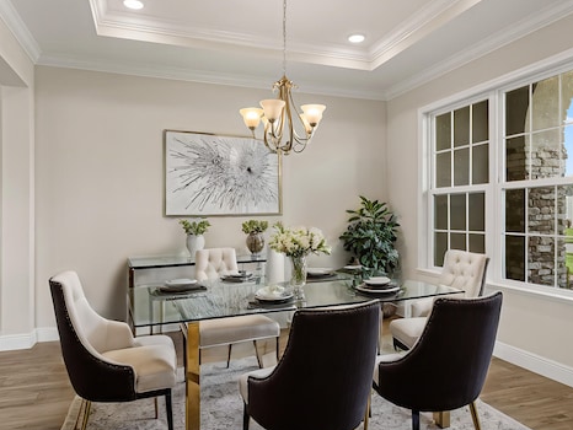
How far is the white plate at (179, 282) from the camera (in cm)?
290.4
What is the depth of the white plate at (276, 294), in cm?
252.1
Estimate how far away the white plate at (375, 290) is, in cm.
271.5
